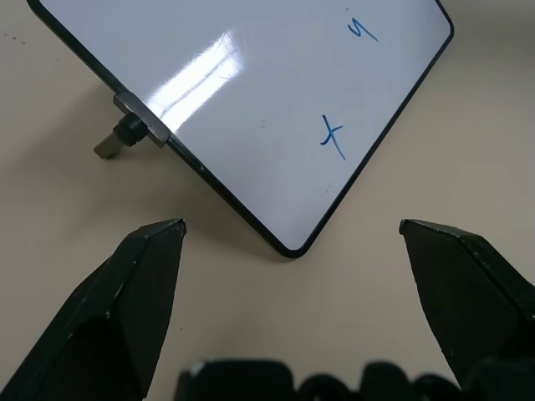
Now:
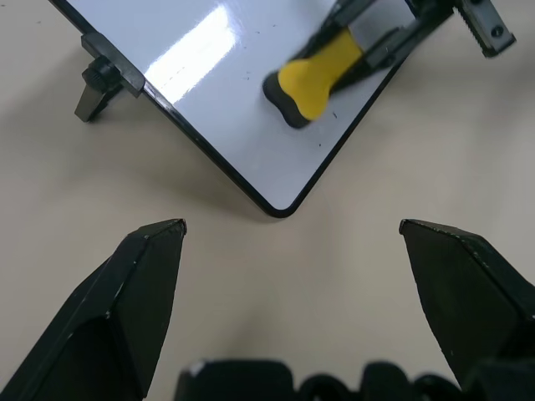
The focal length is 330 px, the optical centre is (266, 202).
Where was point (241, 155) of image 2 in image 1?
[255, 198]
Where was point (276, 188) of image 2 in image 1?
[288, 228]
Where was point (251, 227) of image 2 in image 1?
[264, 266]
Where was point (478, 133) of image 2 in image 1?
[478, 173]
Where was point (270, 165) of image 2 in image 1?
[283, 207]
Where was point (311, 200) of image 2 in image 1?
[321, 240]
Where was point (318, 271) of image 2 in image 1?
[330, 310]
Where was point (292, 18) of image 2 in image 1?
[302, 67]
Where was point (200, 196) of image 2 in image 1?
[214, 235]
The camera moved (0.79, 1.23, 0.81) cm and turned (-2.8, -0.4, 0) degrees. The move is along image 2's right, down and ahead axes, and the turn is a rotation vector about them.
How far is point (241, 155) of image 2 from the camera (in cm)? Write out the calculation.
Match in image 1: (255, 198)
Lens distortion: small
Without the rotation = (255, 198) rotated by (2.8, 0.4, 0) degrees = (257, 182)
Disparity in y = 182 - 155 = 27 px
Pixels from centre = 182 - 202 = -20 px
Depth = (focal length * move down - pixels from centre * move ahead) / disparity = (330 * 1.23 - (-20) * 0.81) / 27 = (405.9 - (-16.2)) / 27 = 422.1 / 27 = 15.6 cm
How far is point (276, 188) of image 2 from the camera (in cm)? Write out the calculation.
Match in image 1: (288, 228)
Lens distortion: small
Without the rotation = (288, 228) rotated by (2.8, 0.4, 0) degrees = (290, 212)
Disparity in y = 212 - 188 = 24 px
Pixels from centre = 212 - 202 = 10 px
Depth = (focal length * move down - pixels from centre * move ahead) / disparity = (330 * 1.23 - 10 * 0.81) / 24 = (405.9 - 8.1) / 24 = 397.8 / 24 = 16.6 cm
